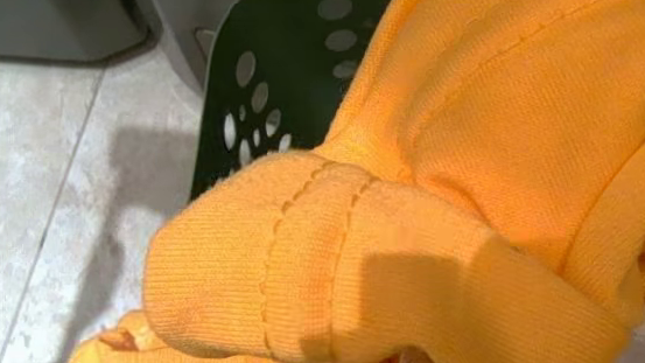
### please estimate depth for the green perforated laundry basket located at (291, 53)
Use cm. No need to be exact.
48 centimeters

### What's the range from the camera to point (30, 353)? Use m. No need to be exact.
0.69 meters

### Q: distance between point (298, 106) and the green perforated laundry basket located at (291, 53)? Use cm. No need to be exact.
4 centimeters

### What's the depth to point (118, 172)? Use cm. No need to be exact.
75 centimeters

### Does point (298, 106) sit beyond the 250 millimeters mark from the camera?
yes

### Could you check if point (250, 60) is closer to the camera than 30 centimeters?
no

